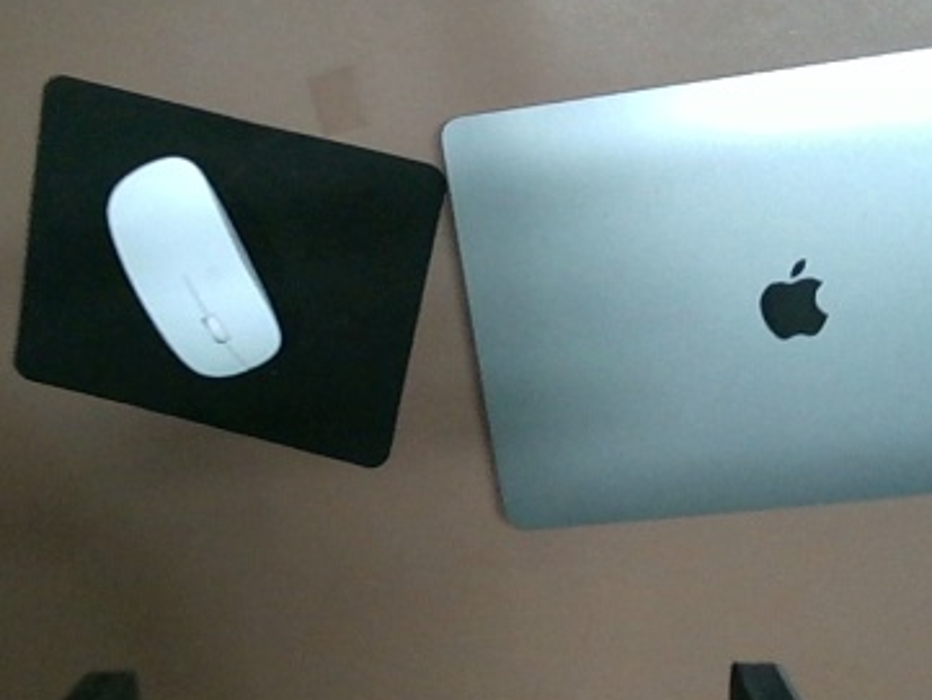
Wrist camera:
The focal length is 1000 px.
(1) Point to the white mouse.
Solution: [194, 267]
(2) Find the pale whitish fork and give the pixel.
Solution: No pale whitish fork in view, so I can't say.
